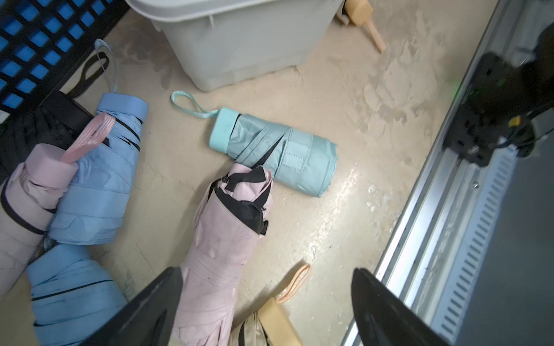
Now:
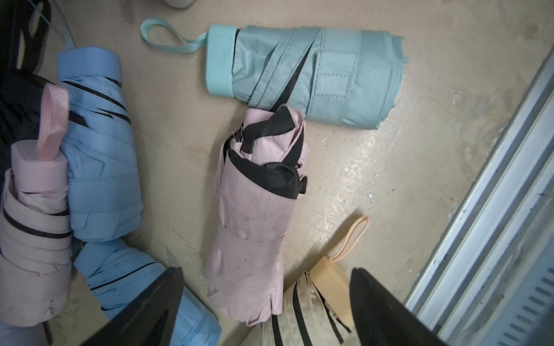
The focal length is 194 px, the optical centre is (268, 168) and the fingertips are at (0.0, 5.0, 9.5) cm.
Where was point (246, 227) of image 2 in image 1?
[216, 247]
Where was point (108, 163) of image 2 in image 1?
[113, 177]
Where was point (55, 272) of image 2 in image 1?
[10, 270]
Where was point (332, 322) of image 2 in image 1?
out of view
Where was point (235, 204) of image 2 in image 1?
[212, 227]
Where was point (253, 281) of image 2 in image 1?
[210, 300]
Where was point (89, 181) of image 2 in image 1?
[91, 188]
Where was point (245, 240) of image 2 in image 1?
[213, 259]
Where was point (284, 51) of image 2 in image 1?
[266, 134]
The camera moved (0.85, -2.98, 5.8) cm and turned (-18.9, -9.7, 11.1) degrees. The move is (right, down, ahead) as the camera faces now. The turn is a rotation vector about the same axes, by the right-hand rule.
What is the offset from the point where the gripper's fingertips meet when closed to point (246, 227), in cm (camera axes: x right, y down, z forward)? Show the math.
In image 1: (216, 247)
Lens distortion: small
Corrected for the turn = (216, 247) rotated by (18.9, 9.7, -11.1) degrees = (261, 183)
Disparity in y = 183 - 227 = -44 px
Pixels from centre = 183 - 168 = 15 px
Depth = (focal length * move down - pixels from centre * move ahead) / disparity = (194 * (-2.98) - 15 * 5.8) / (-44) = (-578.12 - 87) / (-44) = -665.12 / (-44) = 15.1 cm
Right of the camera ~ -1.7 cm
Down from the camera ~ 4.3 cm
Offset = (right, down, depth) - fingertips = (-1.7, 4.3, 15.1) - (0.0, 5.0, 9.5) = (-1.7, -0.7, 5.6) cm
Would closing now pinch that exact spot? no
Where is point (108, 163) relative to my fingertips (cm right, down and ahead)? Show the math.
In image 1: (113, 177)
Lens distortion: small
Corrected for the turn = (113, 177) rotated by (18.9, 9.7, -11.1) degrees = (157, 139)
Disparity in x = 157 - 108 = 49 px
Pixels from centre = 157 - 268 = -111 px
Depth = (focal length * move right - pixels from centre * move ahead) / disparity = (194 * 0.85 - (-111) * 5.8) / 49 = (164.9 - (-643.8)) / 49 = 808.7 / 49 = 16.5 cm
Right of the camera = (x - centre x) * depth / focal length = (108 - 268) * 16.5 / 194 = -13.6 cm
Down from the camera = (y - centre y) * depth / focal length = (163 - 168) * 16.5 / 194 = -0.4 cm
Offset = (right, down, depth) - fingertips = (-13.6, -0.4, 16.5) - (0.0, 5.0, 9.5) = (-13.6, -5.4, 7.0) cm
Would closing now pinch that exact spot? no
